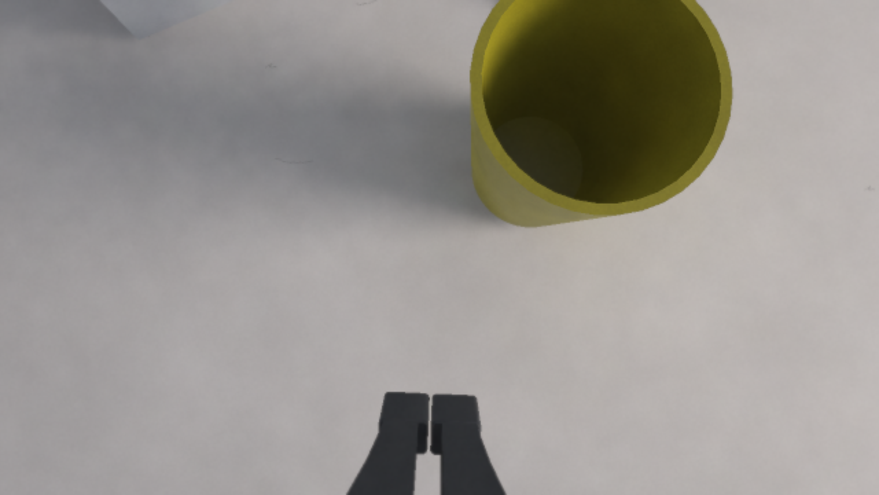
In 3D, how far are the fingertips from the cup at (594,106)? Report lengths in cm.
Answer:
It measures 13.6 centimeters.
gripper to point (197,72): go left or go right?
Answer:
That's left.
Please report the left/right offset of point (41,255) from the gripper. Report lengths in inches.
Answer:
Approximately 6.0 inches left.
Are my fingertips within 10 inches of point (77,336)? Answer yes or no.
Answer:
yes
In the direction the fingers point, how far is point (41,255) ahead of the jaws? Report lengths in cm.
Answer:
Close to 10.9 centimeters.
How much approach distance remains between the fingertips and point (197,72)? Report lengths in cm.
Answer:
13.1 centimeters more.
